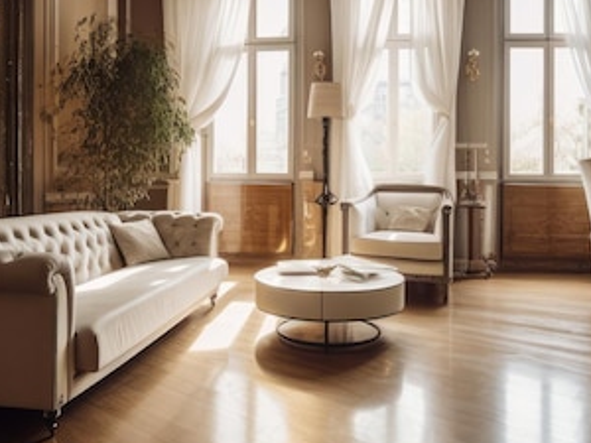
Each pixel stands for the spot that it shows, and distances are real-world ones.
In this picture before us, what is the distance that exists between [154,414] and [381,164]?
3.24m

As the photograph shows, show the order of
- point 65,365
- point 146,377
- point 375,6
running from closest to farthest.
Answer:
point 65,365 → point 146,377 → point 375,6

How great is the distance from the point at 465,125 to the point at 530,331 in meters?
2.14

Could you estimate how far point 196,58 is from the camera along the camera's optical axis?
15.6ft

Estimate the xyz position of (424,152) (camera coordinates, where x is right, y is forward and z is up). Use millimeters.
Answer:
(1067, 4803, 577)

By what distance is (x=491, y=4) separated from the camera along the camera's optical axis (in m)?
4.60

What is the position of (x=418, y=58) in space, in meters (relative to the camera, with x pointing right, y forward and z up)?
(0.98, 4.58, 1.30)

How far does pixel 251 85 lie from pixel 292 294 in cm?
279

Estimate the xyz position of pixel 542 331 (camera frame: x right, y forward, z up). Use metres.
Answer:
(1.28, 3.04, -0.56)

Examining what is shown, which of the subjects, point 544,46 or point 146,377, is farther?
point 544,46

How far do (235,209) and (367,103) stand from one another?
4.64 ft

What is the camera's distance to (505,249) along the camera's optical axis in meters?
4.76

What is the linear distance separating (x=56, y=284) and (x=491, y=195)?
3694mm

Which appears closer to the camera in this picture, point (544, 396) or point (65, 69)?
point (544, 396)

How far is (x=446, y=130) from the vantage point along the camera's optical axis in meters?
4.57

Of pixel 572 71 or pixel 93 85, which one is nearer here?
pixel 93 85

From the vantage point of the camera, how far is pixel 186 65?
476 centimetres

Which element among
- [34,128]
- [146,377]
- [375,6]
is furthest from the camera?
[375,6]

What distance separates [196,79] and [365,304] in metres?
2.85

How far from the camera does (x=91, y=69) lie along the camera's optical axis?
12.7 ft

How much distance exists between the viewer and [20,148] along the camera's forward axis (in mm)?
3404

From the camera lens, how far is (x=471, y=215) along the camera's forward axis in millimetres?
4678

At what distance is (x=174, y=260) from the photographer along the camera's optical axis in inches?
133
